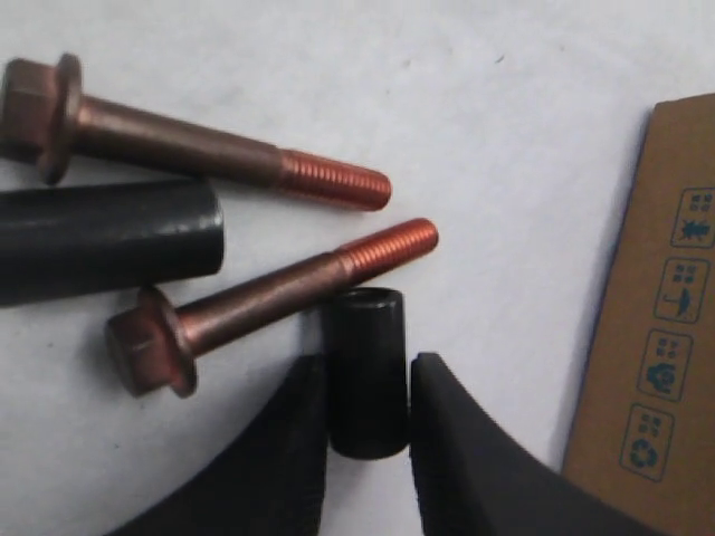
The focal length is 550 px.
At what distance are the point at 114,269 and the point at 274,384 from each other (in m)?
0.044

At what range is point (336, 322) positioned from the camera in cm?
10.9

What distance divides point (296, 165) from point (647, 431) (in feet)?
0.367

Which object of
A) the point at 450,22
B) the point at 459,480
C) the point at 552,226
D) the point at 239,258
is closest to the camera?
the point at 459,480

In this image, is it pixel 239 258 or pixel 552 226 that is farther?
pixel 552 226

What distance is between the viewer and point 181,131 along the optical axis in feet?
0.302

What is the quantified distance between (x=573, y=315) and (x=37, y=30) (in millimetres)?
148

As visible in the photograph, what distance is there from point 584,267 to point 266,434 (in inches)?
4.51

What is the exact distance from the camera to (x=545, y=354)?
0.158 meters

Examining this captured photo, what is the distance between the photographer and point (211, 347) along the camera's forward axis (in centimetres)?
9.9

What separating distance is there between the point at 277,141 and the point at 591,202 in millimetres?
101

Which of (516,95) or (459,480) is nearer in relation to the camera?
(459,480)

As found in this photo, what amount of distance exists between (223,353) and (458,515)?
53mm

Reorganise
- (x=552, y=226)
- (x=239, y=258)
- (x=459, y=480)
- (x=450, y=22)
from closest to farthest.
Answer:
(x=459, y=480)
(x=239, y=258)
(x=450, y=22)
(x=552, y=226)

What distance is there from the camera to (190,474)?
108mm

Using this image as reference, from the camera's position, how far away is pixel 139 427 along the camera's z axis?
10.2cm

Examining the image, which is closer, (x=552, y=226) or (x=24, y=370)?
(x=24, y=370)

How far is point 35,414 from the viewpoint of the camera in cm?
9.3

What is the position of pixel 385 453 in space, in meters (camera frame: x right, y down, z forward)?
(0.004, 0.043, 0.112)

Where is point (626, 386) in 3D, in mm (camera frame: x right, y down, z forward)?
(70, 39, 149)

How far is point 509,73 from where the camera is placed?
0.144m

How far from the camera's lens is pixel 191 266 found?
0.092 m

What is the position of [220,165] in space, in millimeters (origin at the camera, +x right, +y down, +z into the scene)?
(-26, -14, 97)
